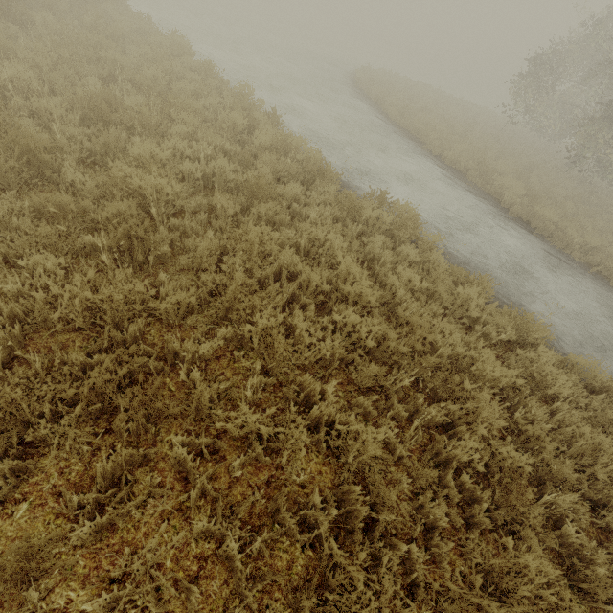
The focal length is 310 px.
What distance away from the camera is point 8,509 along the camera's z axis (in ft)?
7.27

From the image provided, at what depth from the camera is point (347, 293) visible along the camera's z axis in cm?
444

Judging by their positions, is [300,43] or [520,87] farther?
[300,43]

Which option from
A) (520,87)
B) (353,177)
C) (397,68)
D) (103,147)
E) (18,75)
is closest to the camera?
(103,147)

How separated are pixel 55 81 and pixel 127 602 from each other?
8379 mm

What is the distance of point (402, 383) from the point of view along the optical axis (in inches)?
149

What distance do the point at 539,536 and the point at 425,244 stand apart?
16.8ft

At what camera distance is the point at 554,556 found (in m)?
3.24

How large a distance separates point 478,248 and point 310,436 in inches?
293

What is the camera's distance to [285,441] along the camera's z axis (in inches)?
113

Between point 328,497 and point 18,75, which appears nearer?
point 328,497

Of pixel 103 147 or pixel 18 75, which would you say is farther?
pixel 18 75

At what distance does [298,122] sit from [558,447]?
11281 mm

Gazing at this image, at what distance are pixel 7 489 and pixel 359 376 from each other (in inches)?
125

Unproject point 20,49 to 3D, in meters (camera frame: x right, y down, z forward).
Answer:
(-5.65, -5.08, 6.06)

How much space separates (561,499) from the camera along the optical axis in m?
3.44

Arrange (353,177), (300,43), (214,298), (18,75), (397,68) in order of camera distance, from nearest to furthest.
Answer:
(214,298), (18,75), (353,177), (300,43), (397,68)

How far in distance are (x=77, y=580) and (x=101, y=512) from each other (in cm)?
39

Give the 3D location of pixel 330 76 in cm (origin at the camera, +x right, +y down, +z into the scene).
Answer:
(148, -1397, 1859)

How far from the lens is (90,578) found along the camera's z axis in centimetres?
212

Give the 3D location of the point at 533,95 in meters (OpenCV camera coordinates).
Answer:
(12.89, -12.02, 17.44)

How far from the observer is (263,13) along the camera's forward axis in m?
31.2

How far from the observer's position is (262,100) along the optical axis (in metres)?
9.20
